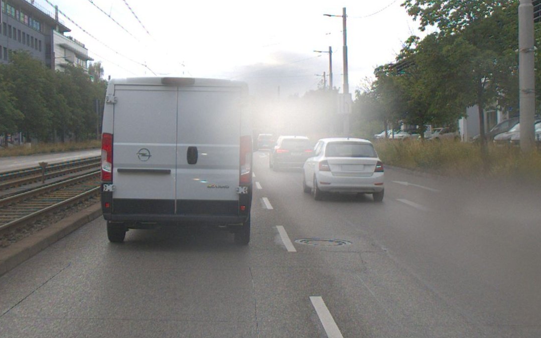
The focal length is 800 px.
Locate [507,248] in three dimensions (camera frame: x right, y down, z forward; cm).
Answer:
(331, 105, 1145)

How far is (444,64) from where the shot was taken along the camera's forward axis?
29.1 m

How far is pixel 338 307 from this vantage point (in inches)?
293

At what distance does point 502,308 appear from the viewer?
24.7 ft

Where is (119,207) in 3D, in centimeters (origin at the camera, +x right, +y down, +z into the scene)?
(-185, 45, 980)

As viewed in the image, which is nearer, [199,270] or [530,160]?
[199,270]

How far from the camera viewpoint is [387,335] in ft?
21.4

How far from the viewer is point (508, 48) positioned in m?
27.8

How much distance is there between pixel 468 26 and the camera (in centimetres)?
2843

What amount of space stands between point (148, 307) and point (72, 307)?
2.21 feet

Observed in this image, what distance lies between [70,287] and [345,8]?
2403 inches

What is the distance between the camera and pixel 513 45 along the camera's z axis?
1098 inches

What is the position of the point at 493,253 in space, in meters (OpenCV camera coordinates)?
(3.03, 1.09, 11.13)

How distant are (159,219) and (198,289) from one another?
73.2 inches

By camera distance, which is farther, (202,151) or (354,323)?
(202,151)

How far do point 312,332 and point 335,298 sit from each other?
4.54 ft

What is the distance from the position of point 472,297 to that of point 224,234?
324 centimetres

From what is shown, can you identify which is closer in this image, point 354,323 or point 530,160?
point 354,323

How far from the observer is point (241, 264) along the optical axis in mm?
9794

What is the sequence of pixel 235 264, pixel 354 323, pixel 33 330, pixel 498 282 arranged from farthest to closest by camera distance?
pixel 235 264, pixel 498 282, pixel 354 323, pixel 33 330

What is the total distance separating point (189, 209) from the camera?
32.4ft

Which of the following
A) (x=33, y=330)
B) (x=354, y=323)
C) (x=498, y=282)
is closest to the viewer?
(x=33, y=330)

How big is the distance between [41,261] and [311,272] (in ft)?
10.5
